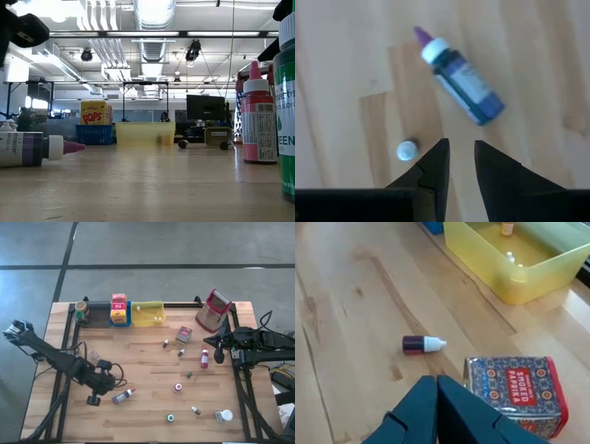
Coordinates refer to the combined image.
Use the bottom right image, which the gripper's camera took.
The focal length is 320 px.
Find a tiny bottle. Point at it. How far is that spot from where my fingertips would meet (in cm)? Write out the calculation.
Where the fingertips would meet: at (440, 395), depth ≈ 10.9 cm
Tiny bottle: at (422, 344), depth ≈ 35.2 cm
Forward = object depth - fingertip depth = 35.2 - 10.9 = 24.3 cm
Right of the fingertips ≈ 0.4 cm
Down from the fingertips ≈ -1.5 cm
Straight-line distance = √(forward² + right² + down²) = √(24.3² + 0.4² + (-1.5)²) = 24.3 cm
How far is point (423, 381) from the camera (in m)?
0.100
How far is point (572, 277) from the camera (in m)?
0.397
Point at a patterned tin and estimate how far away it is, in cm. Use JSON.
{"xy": [516, 391], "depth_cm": 27.6}
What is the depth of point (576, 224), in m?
0.402
